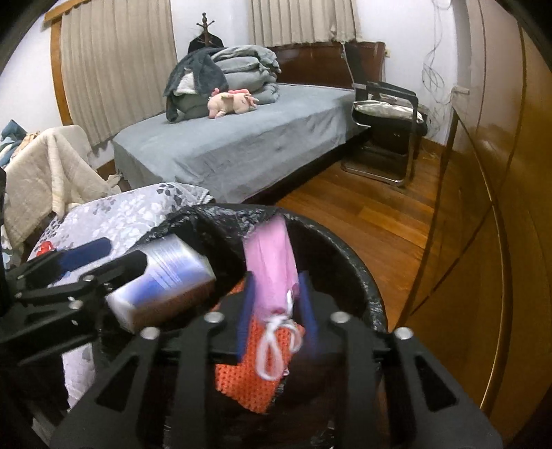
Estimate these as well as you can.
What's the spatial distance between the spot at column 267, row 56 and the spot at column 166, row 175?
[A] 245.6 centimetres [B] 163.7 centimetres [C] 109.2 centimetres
[C] 109.2 centimetres
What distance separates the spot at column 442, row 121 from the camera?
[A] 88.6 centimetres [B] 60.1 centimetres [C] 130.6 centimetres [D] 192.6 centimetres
[C] 130.6 centimetres
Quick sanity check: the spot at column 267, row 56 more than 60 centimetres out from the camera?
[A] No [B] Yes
[B] Yes
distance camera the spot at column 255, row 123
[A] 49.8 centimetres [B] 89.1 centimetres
[B] 89.1 centimetres
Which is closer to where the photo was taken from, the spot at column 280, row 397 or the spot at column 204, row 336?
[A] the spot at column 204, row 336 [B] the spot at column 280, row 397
[A] the spot at column 204, row 336
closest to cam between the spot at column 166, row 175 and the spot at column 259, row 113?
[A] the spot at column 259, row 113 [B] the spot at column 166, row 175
[B] the spot at column 166, row 175
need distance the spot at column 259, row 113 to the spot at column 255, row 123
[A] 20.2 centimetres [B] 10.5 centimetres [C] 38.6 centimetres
[A] 20.2 centimetres
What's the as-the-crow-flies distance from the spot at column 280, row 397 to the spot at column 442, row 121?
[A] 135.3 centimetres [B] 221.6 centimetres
[B] 221.6 centimetres
